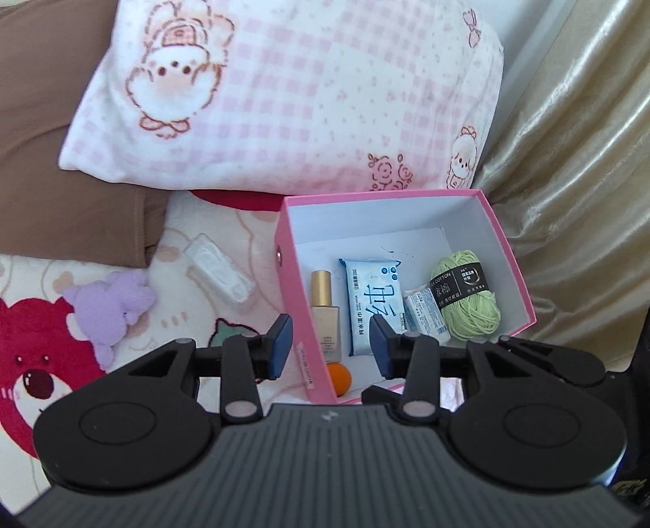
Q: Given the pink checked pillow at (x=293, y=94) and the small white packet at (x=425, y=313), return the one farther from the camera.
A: The small white packet.
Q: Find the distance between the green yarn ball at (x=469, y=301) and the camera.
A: 0.355 m.
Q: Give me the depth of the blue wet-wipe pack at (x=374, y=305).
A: 0.369 m.
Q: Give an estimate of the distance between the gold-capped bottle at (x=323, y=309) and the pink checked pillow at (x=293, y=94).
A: 0.249 m.
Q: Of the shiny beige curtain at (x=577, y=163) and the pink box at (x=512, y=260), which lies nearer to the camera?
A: The pink box.
